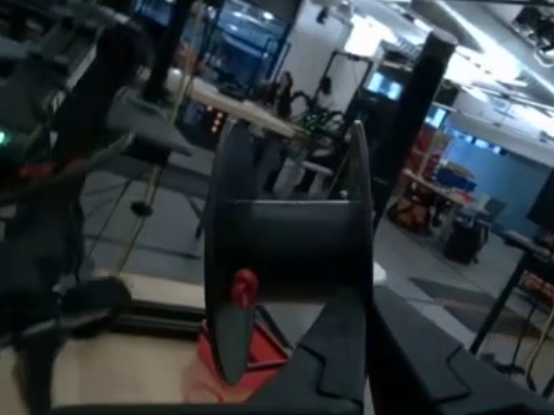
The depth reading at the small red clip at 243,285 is 12 cm.
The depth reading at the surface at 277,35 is 518 cm.
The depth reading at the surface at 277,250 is 12 cm.
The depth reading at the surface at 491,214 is 493 cm.
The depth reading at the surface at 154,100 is 141 cm.
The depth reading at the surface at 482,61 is 483 cm.
